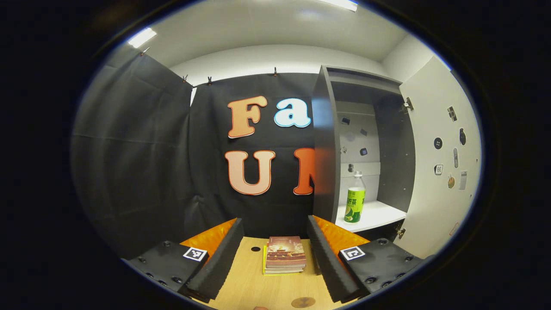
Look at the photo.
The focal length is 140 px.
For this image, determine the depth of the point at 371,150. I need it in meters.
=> 0.61 meters
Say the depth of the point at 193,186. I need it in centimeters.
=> 85 centimeters
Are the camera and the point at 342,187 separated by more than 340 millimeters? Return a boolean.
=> true
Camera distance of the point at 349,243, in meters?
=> 0.07 meters
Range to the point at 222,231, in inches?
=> 4 inches
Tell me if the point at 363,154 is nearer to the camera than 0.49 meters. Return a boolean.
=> false
